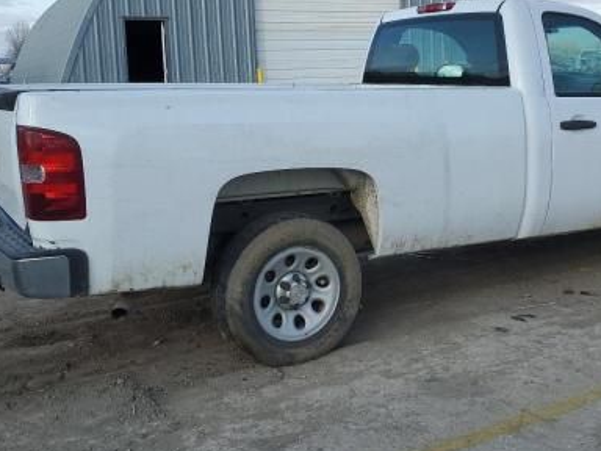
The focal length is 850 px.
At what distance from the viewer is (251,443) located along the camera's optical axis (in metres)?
3.79

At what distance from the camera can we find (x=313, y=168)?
4.51 metres

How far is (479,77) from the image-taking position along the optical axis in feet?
17.8

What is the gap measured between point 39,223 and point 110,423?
0.98 metres

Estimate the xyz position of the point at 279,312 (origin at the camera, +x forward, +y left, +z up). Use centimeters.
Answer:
(469, 11, -47)

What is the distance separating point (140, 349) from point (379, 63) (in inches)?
113

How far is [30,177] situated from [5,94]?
1.50ft

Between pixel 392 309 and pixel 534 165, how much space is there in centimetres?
137

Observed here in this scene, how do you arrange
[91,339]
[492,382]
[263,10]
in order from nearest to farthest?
[492,382] → [91,339] → [263,10]

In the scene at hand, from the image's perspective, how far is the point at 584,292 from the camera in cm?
593

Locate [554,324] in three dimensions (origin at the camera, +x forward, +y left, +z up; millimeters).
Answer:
(5227, -1582, -620)

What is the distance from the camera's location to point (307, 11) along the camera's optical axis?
60.5 feet

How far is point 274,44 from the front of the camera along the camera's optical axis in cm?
1839

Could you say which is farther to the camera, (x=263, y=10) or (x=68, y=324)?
(x=263, y=10)

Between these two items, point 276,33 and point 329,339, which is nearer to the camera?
point 329,339

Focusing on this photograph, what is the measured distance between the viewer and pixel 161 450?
12.4 ft

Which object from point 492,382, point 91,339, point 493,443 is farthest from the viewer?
point 91,339

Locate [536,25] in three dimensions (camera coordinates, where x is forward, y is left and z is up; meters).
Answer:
(5.35, -1.51, 1.28)

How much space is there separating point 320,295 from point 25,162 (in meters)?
1.72

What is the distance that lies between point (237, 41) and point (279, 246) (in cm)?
1385

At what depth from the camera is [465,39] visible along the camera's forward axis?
5.60 meters

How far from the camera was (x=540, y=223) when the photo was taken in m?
5.30

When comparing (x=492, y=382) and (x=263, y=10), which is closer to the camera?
(x=492, y=382)
